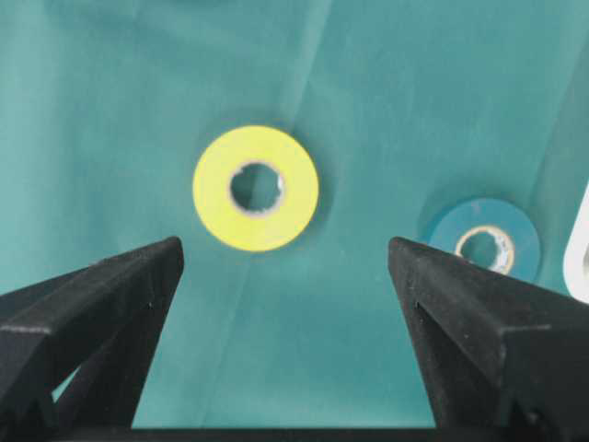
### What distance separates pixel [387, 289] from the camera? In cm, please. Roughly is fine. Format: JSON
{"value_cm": 37}

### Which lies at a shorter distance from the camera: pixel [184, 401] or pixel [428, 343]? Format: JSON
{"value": "pixel [428, 343]"}

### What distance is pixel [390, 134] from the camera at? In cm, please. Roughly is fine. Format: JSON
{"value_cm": 35}

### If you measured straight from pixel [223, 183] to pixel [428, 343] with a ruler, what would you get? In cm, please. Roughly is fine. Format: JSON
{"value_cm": 23}

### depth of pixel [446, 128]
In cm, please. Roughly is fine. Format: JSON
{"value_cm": 35}

